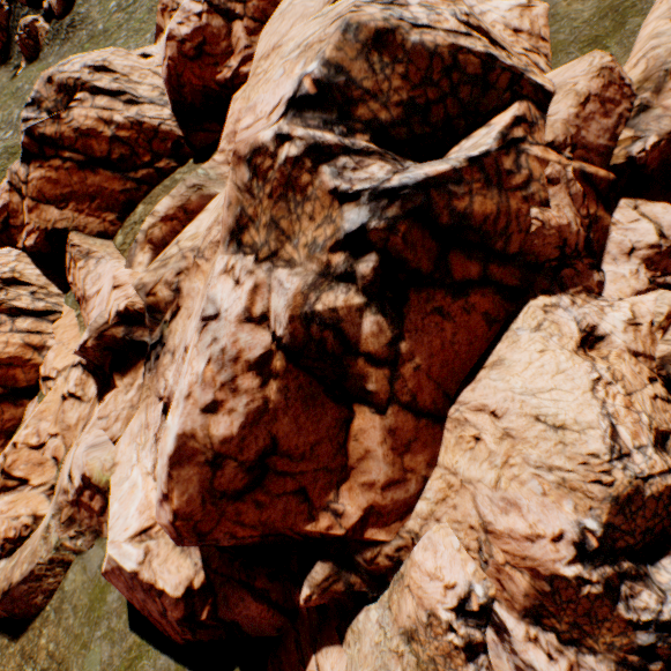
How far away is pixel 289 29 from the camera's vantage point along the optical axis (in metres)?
19.1

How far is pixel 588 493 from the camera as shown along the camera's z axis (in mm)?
5860

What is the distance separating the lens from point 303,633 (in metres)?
9.72

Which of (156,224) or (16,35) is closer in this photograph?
(156,224)

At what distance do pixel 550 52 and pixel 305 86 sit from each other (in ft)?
34.5

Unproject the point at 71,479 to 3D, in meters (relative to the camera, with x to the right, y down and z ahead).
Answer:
(-10.96, 5.96, 15.80)

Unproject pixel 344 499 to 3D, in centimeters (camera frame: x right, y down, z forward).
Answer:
(22, 375, 862)

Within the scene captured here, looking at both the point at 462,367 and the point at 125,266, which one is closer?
the point at 462,367

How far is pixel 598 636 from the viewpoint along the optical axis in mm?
5827

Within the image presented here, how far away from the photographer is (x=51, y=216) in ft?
81.1

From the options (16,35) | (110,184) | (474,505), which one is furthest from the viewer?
(16,35)

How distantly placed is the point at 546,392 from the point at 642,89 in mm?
8430

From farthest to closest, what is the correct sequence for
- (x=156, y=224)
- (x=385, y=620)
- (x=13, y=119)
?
(x=13, y=119)
(x=156, y=224)
(x=385, y=620)

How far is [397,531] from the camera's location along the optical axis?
8305mm

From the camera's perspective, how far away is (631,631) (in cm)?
564

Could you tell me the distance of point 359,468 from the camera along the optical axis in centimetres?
845

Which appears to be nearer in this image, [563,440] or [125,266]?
[563,440]

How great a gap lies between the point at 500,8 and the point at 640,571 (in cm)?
1810

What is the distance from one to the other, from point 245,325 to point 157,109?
24.2 meters

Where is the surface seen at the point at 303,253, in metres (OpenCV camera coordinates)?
(-0.73, -1.90, 8.46)

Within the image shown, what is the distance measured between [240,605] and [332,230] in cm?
1028

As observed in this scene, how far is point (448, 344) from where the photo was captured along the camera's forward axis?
808 centimetres

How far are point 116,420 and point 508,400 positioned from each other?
16.0m
